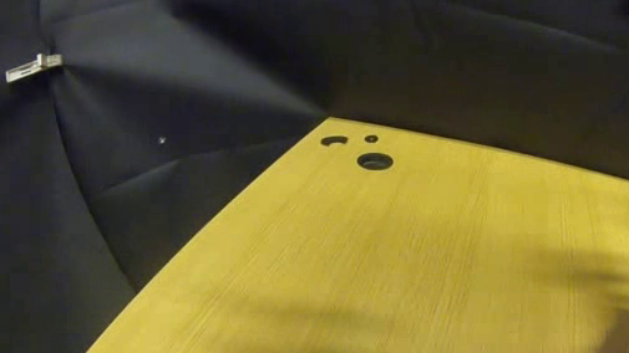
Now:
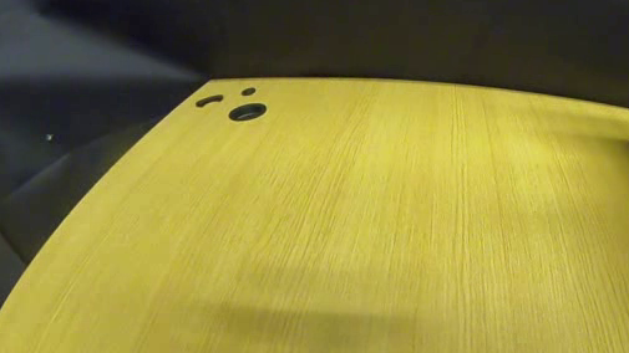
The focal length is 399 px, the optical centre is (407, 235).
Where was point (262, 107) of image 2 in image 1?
[388, 158]
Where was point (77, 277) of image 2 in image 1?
[214, 297]
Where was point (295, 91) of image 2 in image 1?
[417, 147]
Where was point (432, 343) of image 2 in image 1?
out of view
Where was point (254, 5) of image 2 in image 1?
[399, 60]
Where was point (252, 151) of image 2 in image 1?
[388, 201]
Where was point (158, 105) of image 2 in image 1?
[277, 132]
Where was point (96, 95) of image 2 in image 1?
[219, 110]
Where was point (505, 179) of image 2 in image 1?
[603, 261]
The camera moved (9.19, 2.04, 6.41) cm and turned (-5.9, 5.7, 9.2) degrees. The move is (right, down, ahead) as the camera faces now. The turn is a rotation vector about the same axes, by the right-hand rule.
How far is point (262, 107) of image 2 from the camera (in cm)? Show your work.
In image 1: (388, 158)
Lens distortion: too large to triangulate
Depth by eye ≈ 51.1 cm
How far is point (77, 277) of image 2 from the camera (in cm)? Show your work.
In image 1: (214, 297)
Lens distortion: too large to triangulate
Depth by eye ≈ 27.2 cm
